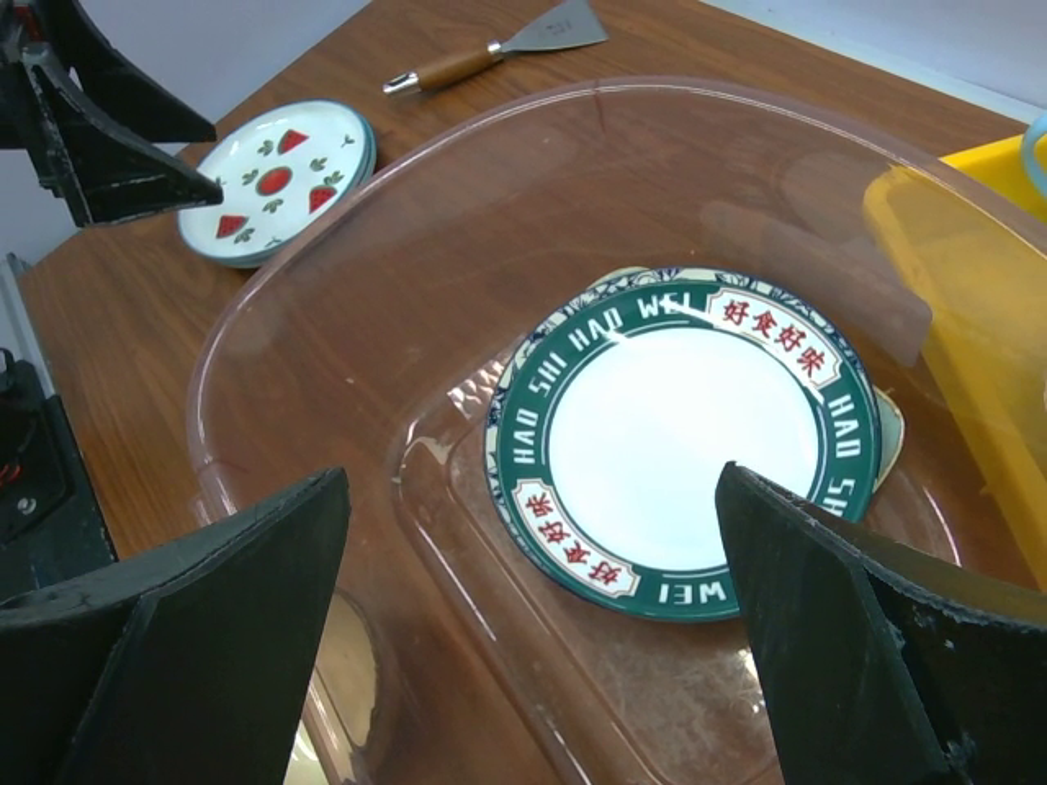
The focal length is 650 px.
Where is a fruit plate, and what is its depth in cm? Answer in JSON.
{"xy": [300, 156], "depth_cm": 64.2}
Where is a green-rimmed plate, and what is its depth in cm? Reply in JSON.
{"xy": [671, 375], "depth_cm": 38.0}
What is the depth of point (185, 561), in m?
0.089
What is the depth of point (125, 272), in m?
0.671
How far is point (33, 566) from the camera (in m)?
0.512
